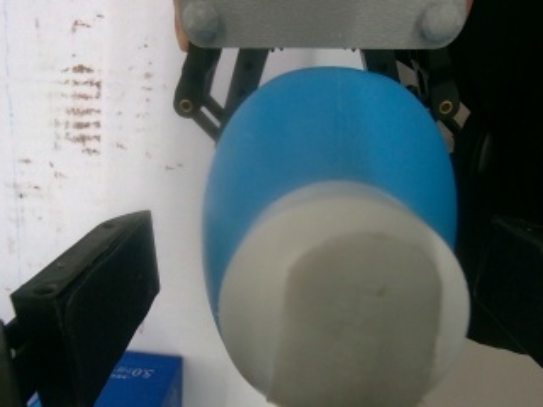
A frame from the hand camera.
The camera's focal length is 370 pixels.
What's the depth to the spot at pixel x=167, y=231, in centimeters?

34.0 centimeters

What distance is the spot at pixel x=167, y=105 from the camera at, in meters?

0.319 meters

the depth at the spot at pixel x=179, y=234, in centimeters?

34.1 centimeters

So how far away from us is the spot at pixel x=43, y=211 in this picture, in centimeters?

33.6 centimeters

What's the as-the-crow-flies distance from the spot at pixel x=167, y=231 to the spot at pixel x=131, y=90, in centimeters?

12.7 centimeters

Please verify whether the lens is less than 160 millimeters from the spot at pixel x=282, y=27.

yes

